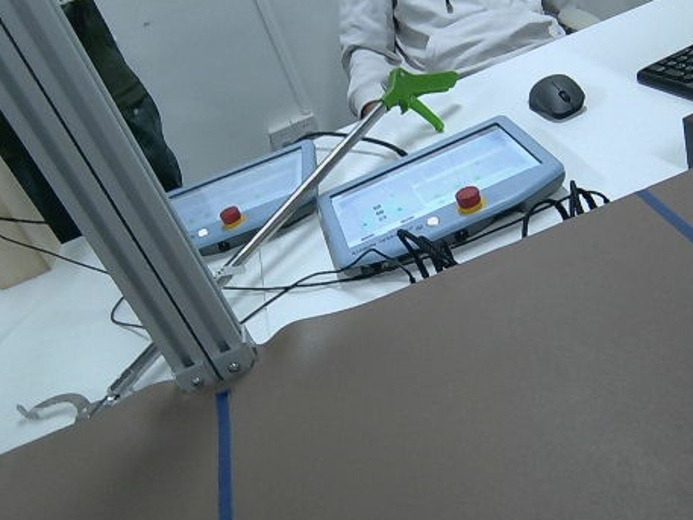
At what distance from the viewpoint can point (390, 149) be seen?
1091 millimetres

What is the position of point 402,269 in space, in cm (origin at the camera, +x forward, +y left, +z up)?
(80.9, -6.5, -1.1)

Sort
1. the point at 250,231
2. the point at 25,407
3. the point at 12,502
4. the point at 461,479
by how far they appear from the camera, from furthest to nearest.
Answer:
1. the point at 250,231
2. the point at 25,407
3. the point at 12,502
4. the point at 461,479

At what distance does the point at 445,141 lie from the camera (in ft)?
3.25

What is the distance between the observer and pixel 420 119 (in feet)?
3.82

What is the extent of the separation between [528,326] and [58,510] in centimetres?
42.9

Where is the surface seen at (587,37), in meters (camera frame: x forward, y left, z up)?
(1.236, -0.435, 0.403)

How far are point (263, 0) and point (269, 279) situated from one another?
49.84 inches

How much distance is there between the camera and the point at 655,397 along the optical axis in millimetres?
472

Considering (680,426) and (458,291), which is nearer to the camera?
(680,426)

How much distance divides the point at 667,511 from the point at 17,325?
3.117ft

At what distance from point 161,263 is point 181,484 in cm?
18.9

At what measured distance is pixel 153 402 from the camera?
69.9cm

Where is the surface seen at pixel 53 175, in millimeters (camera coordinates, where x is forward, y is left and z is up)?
(491, 201, 58)

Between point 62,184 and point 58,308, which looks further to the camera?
point 58,308

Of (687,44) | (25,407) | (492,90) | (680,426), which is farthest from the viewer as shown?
(492,90)

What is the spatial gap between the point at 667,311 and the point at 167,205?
1.289 ft

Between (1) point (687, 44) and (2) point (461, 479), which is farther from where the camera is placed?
(1) point (687, 44)

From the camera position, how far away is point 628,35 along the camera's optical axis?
1166 millimetres

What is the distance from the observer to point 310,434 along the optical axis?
1.893 feet

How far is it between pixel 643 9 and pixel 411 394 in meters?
1.02

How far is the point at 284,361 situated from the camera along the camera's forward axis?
675mm

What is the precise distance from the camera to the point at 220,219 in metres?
1.00
